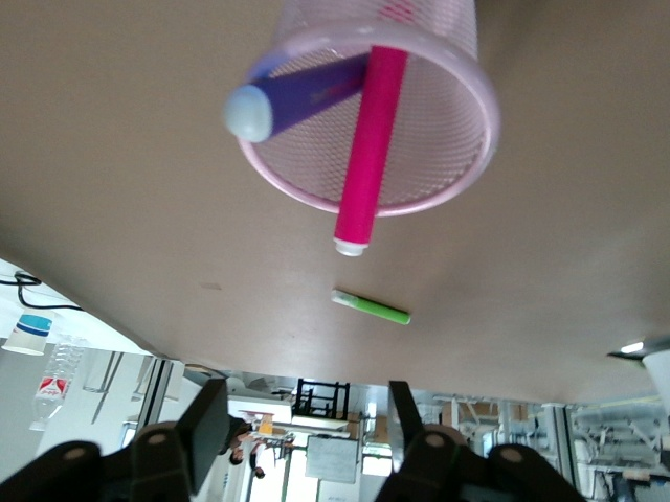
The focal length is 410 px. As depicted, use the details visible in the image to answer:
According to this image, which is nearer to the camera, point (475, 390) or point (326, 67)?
point (326, 67)

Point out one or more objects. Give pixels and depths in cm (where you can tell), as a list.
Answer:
- mesh cup (460, 126)
- blue-purple pen (304, 94): 12.0 cm
- magenta pen (369, 157): 15.6 cm

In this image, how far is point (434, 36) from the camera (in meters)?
0.10

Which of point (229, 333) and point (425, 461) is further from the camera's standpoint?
point (229, 333)

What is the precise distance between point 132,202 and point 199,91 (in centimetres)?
17.8

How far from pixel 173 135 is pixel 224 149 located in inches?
1.44

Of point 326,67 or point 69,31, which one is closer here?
point 326,67

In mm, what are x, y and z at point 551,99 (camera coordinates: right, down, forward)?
(121, -87, 228)

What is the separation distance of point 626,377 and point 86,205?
0.93 meters

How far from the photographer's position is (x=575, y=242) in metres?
0.36

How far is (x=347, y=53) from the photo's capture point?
0.15 m

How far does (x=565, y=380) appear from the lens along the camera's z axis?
2.782ft

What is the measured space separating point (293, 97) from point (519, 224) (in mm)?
285

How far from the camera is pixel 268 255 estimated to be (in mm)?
455

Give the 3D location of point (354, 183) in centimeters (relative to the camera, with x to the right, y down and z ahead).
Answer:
(0.7, -2.7, 15.9)

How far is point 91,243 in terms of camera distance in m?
0.48

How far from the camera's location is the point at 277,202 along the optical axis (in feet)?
1.16

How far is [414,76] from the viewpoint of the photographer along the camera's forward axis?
169mm
